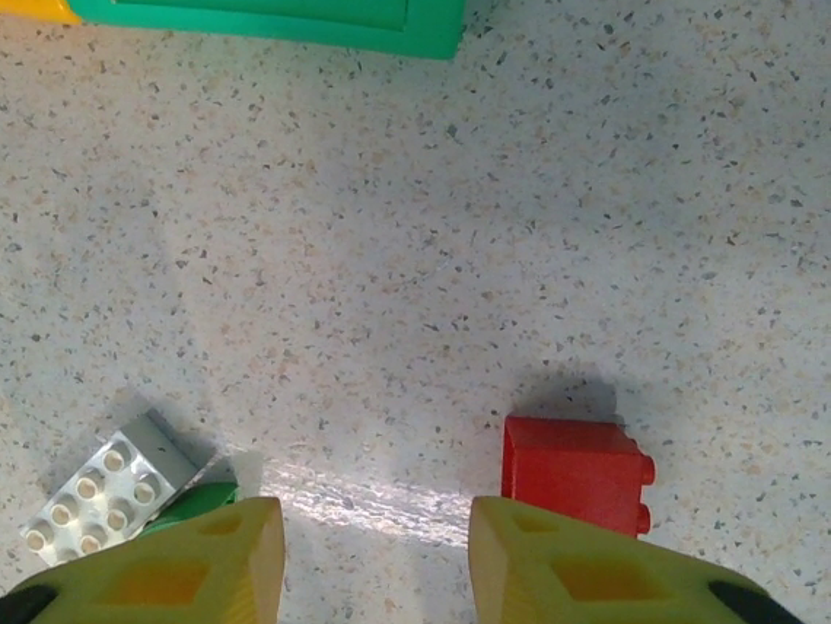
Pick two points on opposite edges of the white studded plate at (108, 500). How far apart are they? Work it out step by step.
Real size ≈ 6.8 cm
Opposite edges: (48, 563), (171, 439)
Size in the image = √((171 - 48)² + (563 - 439)²) = 175 px
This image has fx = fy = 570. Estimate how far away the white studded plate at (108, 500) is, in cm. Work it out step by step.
Depth = focal length · real size / size in the image = 570 · 6.8 / 175 = 22.1 cm
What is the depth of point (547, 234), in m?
0.195
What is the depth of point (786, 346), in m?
0.188
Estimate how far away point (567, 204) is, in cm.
19.3
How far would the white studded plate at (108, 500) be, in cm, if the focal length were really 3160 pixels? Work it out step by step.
Depth = focal length · real size / size in the image = 3160 · 6.8 / 175 = 122.8 cm
